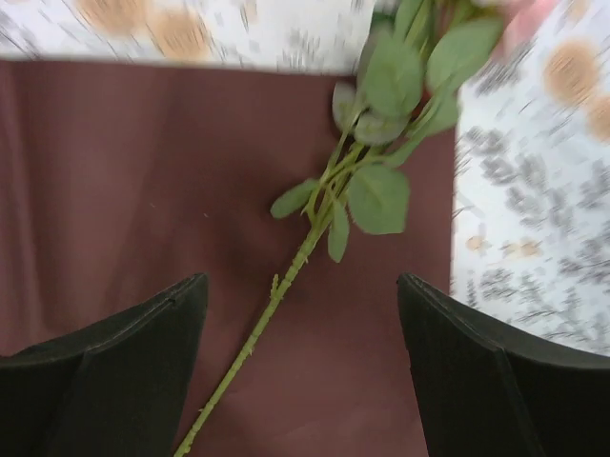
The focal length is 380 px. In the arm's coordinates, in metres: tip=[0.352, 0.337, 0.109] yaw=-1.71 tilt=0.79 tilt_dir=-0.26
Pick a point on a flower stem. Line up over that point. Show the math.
Flower stem: pixel (318, 228)
Going straight down, the gripper lands at: (286, 251)
Error right in the image ≈ 0.017 m
Error up in the image ≈ 0.016 m
Image right, in the arm's axes = (cos(yaw), sin(yaw)) = (cos(-1.71), sin(-1.71)) = (-0.139, -0.990)
Image up, in the arm's axes = (-sin(yaw), cos(yaw)) = (0.990, -0.139)
Move = error right · image right + error up · image up = 0.017 · (-0.139, -0.990) + 0.016 · (0.990, -0.139) = (0.013, -0.019) m
Target = tip + move = (0.352, 0.337) + (0.013, -0.019) = (0.365, 0.318) m
Length of the move = √(0.013² + (-0.019)²) = 0.023 m
Lined up already (within 0.02 m)? 0.023 ≥ 0.02, so no
